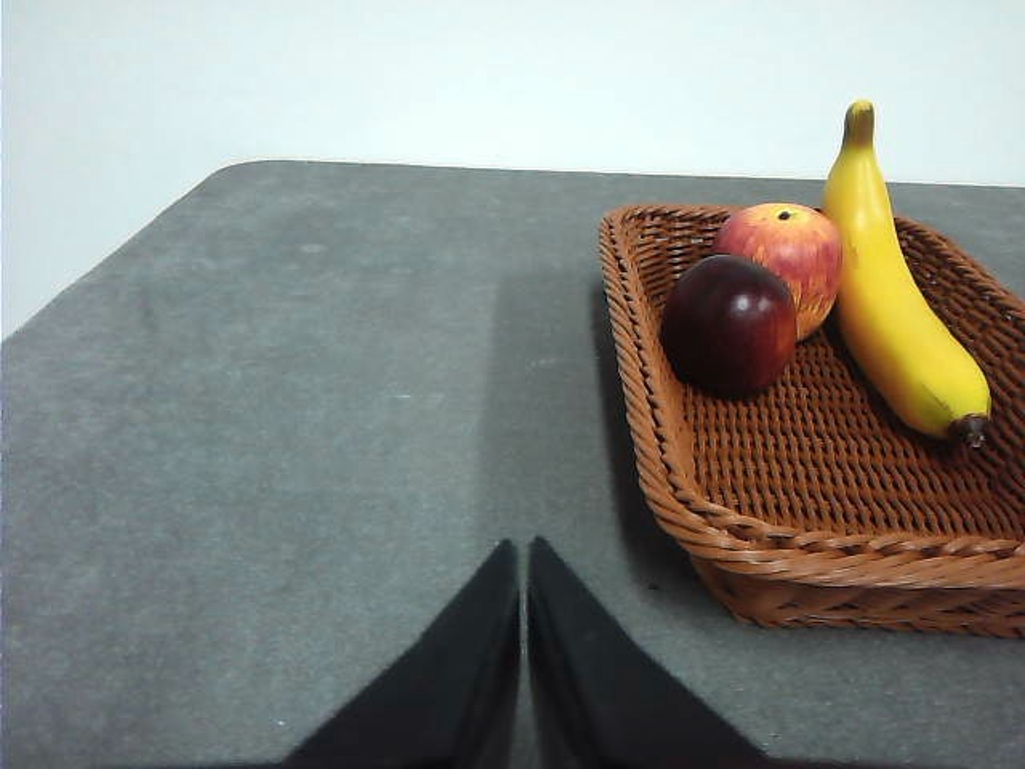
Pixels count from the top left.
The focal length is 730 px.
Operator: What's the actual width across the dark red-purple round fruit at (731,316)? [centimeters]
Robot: Roughly 6.2 cm
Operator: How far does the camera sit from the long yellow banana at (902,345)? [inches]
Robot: Roughly 13.3 in
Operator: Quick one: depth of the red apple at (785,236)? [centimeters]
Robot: Roughly 36.9 cm
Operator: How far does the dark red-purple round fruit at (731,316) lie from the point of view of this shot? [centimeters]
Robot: Roughly 32.9 cm
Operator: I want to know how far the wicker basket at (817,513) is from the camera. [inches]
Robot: Roughly 11.5 in
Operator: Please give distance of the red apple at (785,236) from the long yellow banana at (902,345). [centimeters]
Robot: Roughly 7.7 cm
